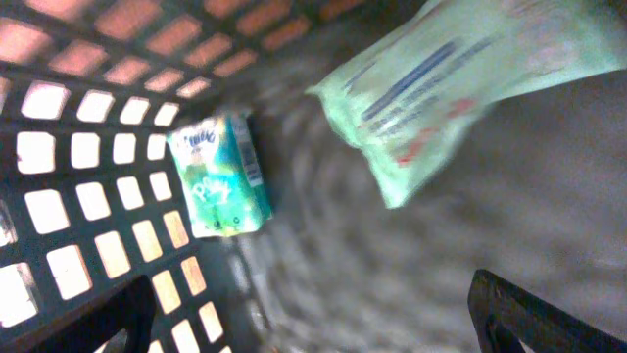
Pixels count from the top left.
(1) Do I correct left or right to get aligned with the pale green packet at (x=210, y=145)?
Solution: The pale green packet at (x=210, y=145) is positioned to the gripper's left.
(2) find the forward offset of the pale green packet at (x=210, y=145) from the fingertips along the gripper's axis
Solution: The fingertips would come level with the pale green packet at (x=210, y=145) after a forward move of 112 millimeters.
(3) How far is the pale green packet at (x=210, y=145) from the tool's pointing line, up or down, in the wrist camera image?
Solution: On the wrist cam picture, the pale green packet at (x=210, y=145) is away from where the fingers aim, vertically, by 4 millimeters up.
